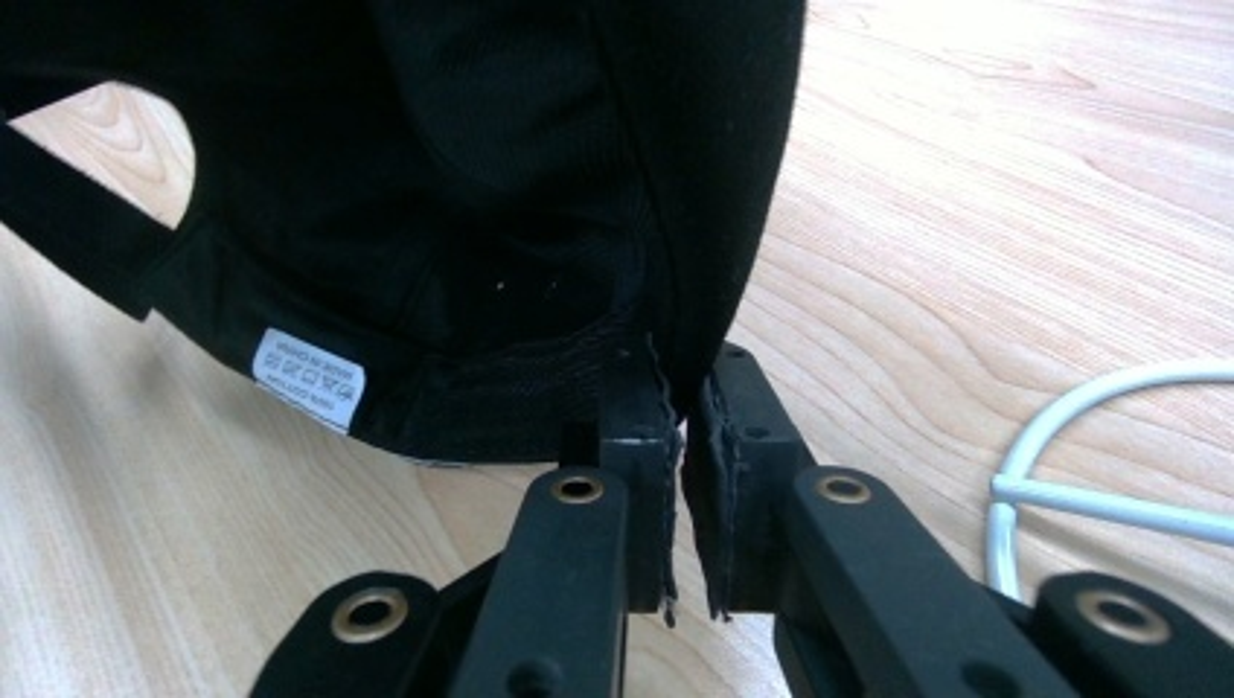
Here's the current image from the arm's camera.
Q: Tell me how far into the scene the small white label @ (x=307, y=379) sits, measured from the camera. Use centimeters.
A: ~17 cm
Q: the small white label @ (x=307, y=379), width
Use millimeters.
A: ~16 mm
